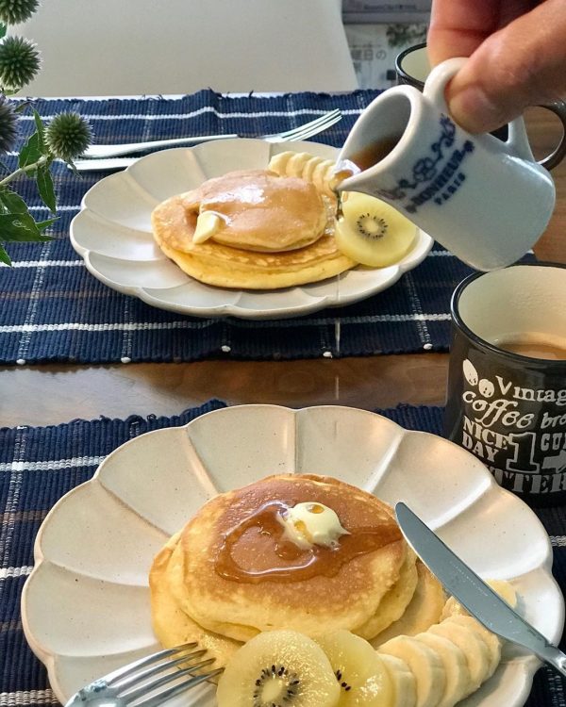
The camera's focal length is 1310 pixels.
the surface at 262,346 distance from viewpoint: 0.764 meters.
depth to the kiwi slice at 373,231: 0.817 meters.
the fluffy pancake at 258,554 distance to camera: 0.589 meters.
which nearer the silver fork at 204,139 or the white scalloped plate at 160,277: The white scalloped plate.
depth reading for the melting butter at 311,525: 0.591 meters.
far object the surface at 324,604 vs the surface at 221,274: The surface at 221,274.
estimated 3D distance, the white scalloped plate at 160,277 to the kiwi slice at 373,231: 0.136 meters.
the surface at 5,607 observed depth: 0.603 meters.
